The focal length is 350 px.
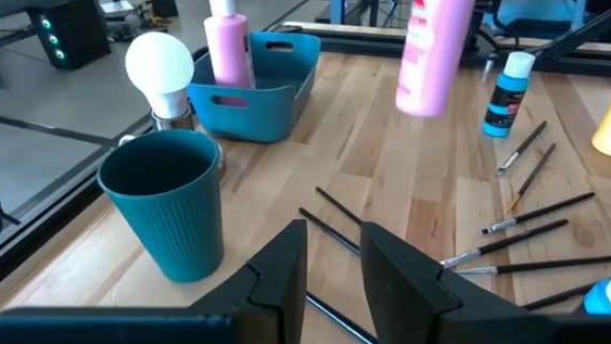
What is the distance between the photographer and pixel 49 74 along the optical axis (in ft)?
9.838

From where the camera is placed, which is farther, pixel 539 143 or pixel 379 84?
pixel 379 84

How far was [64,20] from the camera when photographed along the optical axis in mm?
2959

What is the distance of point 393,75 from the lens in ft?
2.008

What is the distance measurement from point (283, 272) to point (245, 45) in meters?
0.368

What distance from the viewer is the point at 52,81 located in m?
2.872

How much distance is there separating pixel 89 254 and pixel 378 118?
37.8cm

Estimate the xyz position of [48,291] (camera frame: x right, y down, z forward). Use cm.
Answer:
(-21.1, 9.8, 28.1)

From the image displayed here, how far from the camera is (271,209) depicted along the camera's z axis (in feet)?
1.155

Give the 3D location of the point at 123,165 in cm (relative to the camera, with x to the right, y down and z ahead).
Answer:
(-13.4, -0.5, 25.7)

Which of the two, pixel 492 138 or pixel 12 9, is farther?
pixel 12 9

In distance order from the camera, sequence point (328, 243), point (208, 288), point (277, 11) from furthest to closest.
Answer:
point (277, 11) → point (328, 243) → point (208, 288)

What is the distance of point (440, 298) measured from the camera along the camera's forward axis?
2.41 inches

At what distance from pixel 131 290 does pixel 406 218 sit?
0.251 metres

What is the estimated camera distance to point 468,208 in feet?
1.140

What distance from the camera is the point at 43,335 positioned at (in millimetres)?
34

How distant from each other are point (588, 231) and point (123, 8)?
4521mm

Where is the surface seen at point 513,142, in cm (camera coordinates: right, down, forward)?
(26.1, -3.7, 43.9)

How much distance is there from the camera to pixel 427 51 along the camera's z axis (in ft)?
0.987

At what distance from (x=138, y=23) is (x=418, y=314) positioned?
4.603m

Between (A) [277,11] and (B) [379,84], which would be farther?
(A) [277,11]

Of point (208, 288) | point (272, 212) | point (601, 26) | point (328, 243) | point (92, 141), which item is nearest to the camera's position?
point (208, 288)

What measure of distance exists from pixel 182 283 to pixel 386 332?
0.243m
